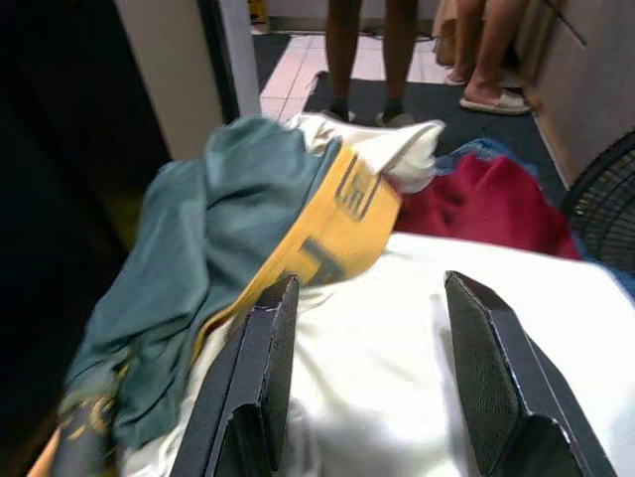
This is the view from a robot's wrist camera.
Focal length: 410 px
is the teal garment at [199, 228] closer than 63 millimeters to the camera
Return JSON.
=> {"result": false}
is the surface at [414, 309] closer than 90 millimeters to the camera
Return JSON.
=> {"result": false}
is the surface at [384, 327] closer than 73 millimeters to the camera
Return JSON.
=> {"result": false}
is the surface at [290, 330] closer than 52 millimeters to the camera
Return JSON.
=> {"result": false}
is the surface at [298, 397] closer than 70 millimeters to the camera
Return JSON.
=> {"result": false}
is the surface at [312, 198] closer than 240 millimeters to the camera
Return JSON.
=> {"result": true}
